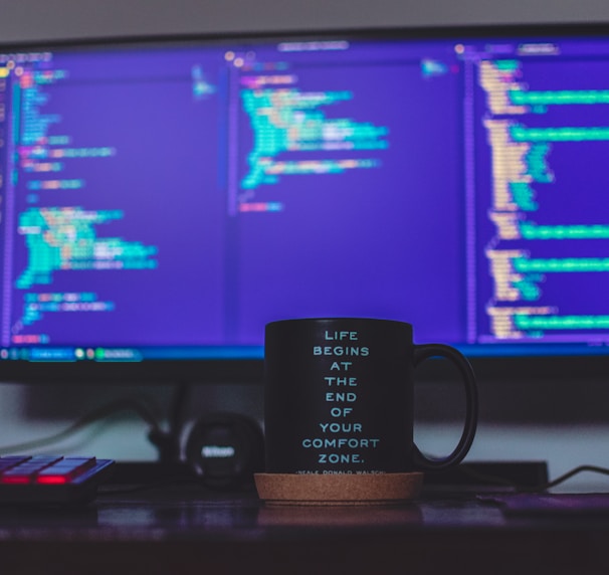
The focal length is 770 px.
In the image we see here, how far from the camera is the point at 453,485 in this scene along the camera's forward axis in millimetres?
751

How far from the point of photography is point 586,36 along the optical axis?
768 millimetres

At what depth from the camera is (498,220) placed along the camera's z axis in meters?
0.75

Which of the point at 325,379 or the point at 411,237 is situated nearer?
the point at 325,379

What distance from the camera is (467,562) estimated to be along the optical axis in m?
0.34

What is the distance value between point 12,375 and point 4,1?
1.61 feet

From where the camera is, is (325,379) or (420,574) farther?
(325,379)

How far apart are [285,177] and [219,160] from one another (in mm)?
71

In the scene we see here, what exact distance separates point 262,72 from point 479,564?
58 centimetres

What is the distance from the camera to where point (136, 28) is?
0.94m

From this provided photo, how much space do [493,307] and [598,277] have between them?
0.34 feet

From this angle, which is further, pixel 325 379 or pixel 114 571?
pixel 325 379

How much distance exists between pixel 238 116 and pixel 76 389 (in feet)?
1.18

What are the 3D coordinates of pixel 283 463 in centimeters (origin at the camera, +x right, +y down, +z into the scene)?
(-1, 11, 50)

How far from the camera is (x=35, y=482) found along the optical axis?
0.48 metres

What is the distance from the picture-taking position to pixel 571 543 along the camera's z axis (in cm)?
35

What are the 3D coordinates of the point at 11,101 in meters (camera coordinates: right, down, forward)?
(-0.30, -0.19, 0.80)

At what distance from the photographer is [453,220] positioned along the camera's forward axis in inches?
29.7

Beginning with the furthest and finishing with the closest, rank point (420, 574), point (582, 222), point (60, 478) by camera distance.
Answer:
point (582, 222) > point (60, 478) > point (420, 574)

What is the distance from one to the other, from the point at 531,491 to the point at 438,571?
1.03ft

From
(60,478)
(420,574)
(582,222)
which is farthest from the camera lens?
(582,222)

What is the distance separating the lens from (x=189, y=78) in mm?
797

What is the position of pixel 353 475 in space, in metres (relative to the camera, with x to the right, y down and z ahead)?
(0.03, 0.12, 0.48)
